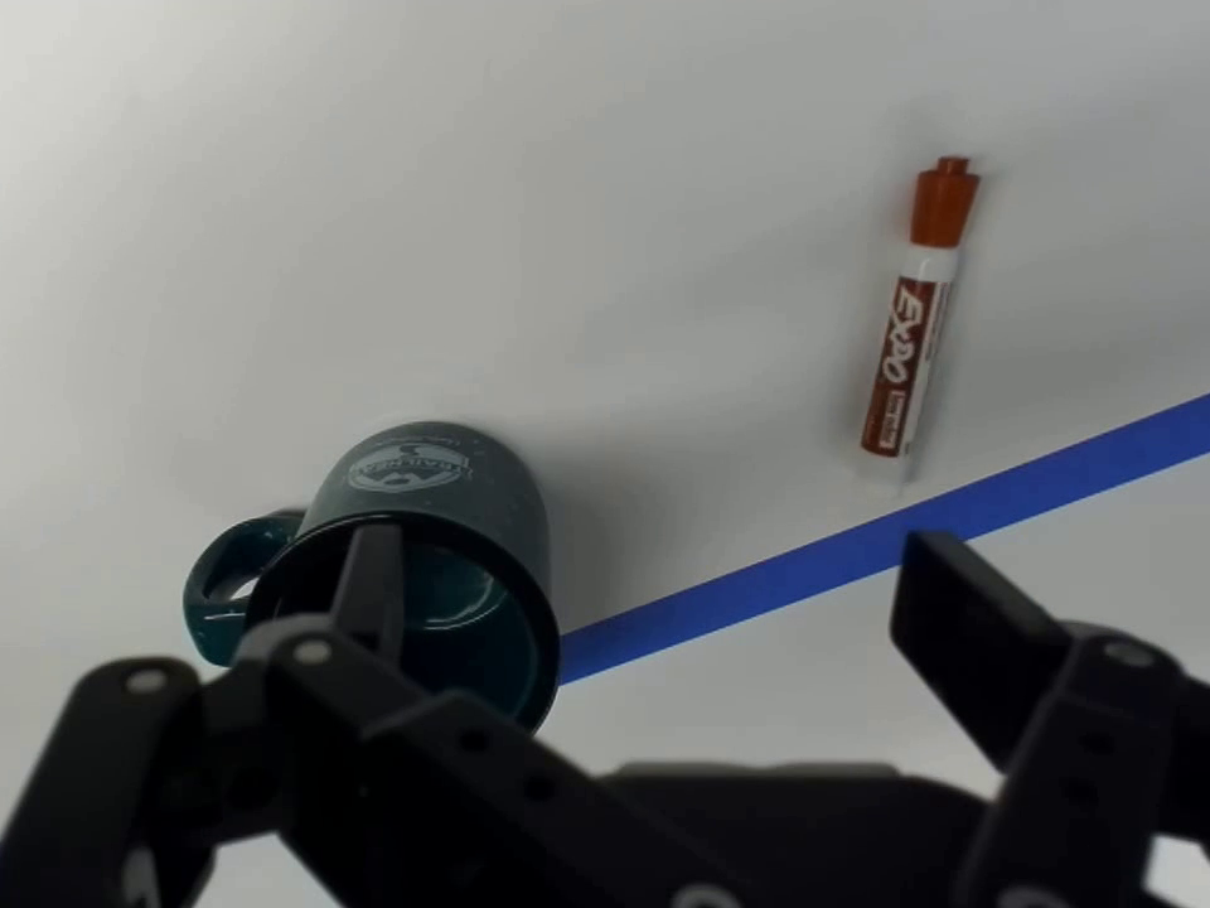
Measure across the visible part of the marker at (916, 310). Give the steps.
Real size ≈ 12.0 cm
Edge pixels: (877, 477), (954, 157)
Apparent size = √((954 - 877)² + (477 - 157)²) = 329 px
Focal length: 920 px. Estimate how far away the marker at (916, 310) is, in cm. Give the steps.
Depth = focal length × real size / apparent size = 920 × 12.0 / 329 = 33.6 cm
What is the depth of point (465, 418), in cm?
36.5
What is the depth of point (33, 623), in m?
0.419
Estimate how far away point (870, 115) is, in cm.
31.2
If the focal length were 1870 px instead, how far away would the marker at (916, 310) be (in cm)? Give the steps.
Depth = focal length × real size / apparent size = 1870 × 12.0 / 329 = 68.2 cm
